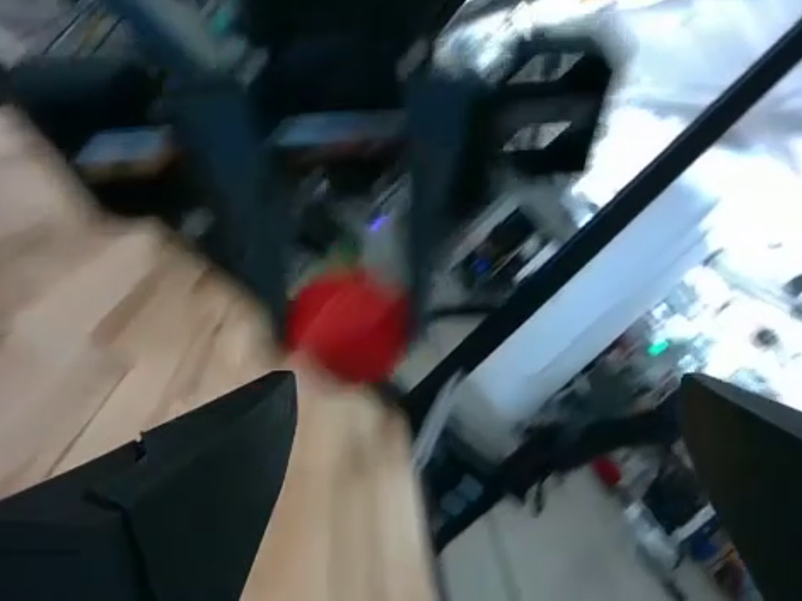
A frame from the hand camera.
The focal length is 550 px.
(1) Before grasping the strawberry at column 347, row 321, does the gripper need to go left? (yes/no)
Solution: Yes.
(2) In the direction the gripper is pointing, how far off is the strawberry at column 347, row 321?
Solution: 1.8 centimeters forward.
